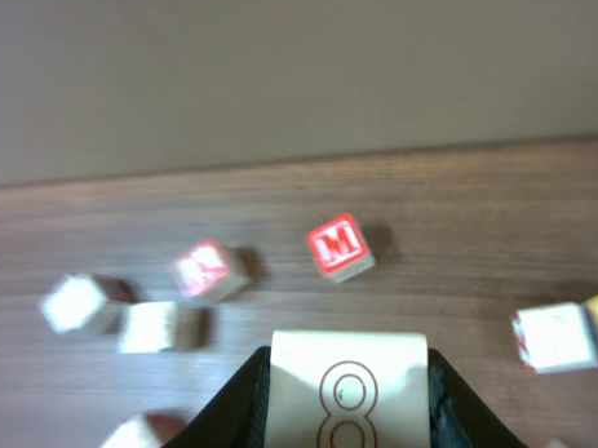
[request] Range to the baseball cube @ (556, 346)? Reply in plain English.
[reply] Somewhere near 21.7 cm.
[request] Hey, how wide's the baseball cube @ (556, 346)? Reply in plain English.
[reply] My estimate is 3.6 cm.
